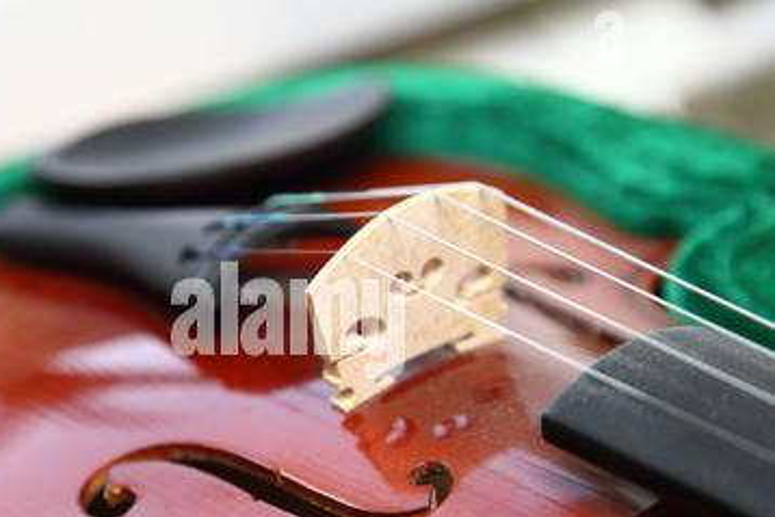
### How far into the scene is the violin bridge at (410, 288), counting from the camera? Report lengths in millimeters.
roughly 264 millimeters

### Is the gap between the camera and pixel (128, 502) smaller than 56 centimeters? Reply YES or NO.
YES

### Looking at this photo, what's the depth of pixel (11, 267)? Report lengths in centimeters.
roughly 34.6 centimeters

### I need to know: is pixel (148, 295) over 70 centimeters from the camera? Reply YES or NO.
NO

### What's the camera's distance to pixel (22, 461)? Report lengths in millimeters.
roughly 280 millimeters

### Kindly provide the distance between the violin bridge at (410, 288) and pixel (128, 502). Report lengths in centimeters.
roughly 5.8 centimeters

